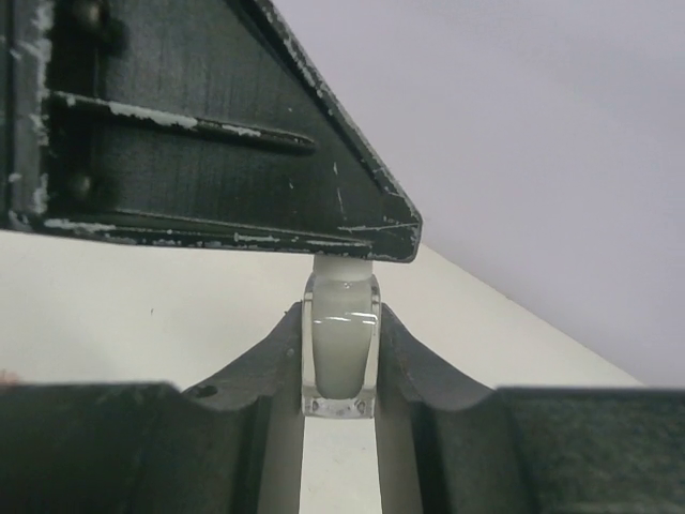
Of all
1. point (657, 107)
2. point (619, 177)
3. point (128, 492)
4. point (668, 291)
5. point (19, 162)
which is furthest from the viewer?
point (668, 291)

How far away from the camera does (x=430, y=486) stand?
56 millimetres

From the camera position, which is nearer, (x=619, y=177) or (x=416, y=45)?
(x=619, y=177)

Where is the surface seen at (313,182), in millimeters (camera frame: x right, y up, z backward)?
(-7, 19, -99)

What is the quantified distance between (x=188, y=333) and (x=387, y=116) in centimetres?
46.4

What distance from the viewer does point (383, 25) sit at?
62.7 cm

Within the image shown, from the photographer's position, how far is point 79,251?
577mm

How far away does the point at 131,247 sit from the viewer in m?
0.61

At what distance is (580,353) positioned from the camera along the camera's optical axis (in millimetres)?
711

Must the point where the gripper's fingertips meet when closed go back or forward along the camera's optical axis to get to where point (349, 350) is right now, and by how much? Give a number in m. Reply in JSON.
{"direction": "back", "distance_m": 0.038}

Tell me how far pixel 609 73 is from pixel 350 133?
22.51 inches

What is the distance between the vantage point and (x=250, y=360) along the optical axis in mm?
93

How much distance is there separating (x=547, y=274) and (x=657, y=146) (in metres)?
0.25

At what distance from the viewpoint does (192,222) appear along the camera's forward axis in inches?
3.45

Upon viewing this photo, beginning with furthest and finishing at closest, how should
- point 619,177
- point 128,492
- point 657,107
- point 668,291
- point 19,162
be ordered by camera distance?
point 668,291 > point 619,177 > point 657,107 > point 19,162 > point 128,492

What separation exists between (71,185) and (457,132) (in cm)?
65.0

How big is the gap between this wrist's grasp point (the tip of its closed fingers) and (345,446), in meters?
0.40

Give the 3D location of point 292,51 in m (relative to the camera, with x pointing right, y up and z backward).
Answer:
(-0.011, 0.047, -0.093)

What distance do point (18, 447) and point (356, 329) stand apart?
0.09 metres

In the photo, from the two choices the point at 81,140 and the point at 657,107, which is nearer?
the point at 81,140

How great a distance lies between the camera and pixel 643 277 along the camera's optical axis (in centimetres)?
62.4

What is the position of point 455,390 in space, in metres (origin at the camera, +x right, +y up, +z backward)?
(0.020, -0.023, -0.075)

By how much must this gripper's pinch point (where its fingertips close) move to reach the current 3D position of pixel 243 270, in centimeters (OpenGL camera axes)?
(-15.1, 0.5, -48.5)

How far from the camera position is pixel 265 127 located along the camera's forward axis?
0.09 metres

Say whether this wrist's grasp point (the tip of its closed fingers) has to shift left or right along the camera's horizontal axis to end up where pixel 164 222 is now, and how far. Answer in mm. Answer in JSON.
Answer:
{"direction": "left", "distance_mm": 35}

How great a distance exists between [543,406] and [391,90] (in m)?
0.71
